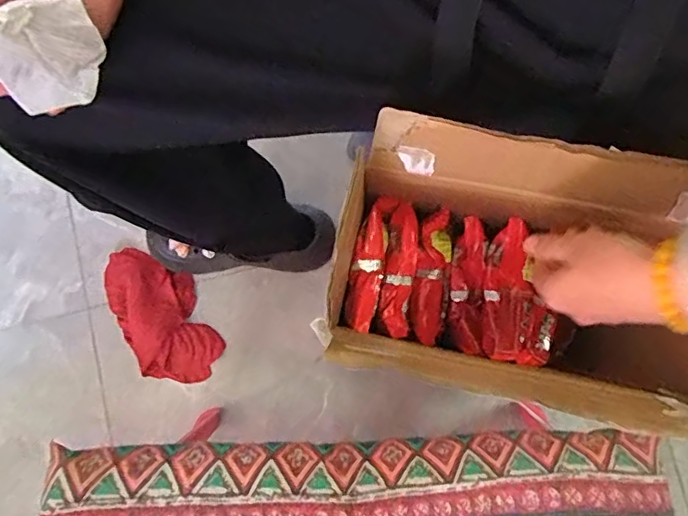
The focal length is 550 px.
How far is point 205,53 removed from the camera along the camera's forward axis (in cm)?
43.1

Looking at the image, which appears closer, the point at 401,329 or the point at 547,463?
the point at 547,463

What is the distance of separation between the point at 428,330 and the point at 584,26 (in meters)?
0.306

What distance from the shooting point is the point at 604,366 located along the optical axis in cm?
82.6

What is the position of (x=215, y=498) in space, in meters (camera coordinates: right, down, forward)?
(-0.089, 0.165, 0.381)

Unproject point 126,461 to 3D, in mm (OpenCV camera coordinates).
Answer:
(-154, 144, 393)

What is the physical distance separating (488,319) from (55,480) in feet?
1.303

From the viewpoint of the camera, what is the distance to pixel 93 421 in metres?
0.880

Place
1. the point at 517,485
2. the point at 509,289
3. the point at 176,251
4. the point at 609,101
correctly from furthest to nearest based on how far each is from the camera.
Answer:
the point at 176,251 > the point at 509,289 > the point at 609,101 > the point at 517,485

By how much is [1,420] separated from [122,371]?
7.89 inches

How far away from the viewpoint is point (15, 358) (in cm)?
86.8

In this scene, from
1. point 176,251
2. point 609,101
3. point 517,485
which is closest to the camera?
point 517,485

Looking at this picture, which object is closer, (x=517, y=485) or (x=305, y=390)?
(x=517, y=485)

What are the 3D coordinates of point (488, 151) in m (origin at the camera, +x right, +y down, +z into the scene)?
(0.109, -0.080, 0.413)

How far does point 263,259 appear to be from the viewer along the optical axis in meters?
0.795

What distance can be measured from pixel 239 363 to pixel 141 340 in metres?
0.148

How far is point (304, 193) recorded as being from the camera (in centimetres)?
84.7

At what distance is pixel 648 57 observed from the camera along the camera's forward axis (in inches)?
14.97

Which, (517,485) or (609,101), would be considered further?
(609,101)

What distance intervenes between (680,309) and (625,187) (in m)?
0.147

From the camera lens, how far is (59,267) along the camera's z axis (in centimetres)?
87.6

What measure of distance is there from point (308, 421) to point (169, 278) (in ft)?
0.995

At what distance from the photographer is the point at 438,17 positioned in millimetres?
414
